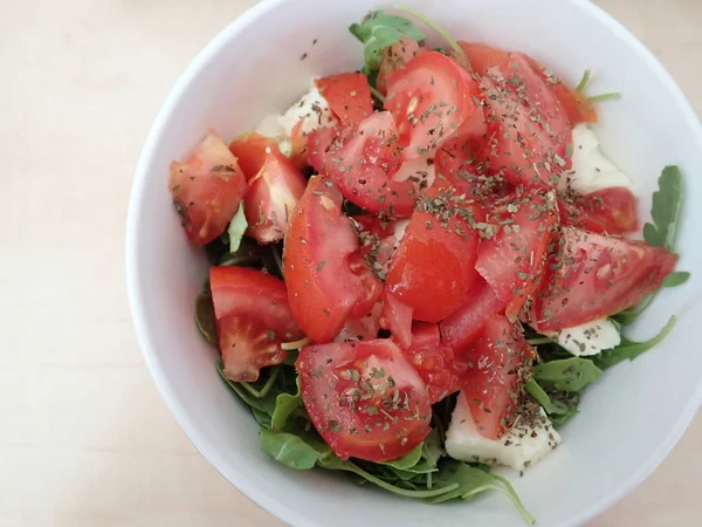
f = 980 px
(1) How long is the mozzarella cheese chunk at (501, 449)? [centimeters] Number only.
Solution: 3.1
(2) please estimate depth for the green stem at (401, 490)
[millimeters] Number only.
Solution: 273
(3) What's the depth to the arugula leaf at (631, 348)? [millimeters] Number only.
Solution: 281
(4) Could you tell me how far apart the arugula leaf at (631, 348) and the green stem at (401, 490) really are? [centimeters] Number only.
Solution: 7.7
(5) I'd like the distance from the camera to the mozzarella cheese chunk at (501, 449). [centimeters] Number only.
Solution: 27.6
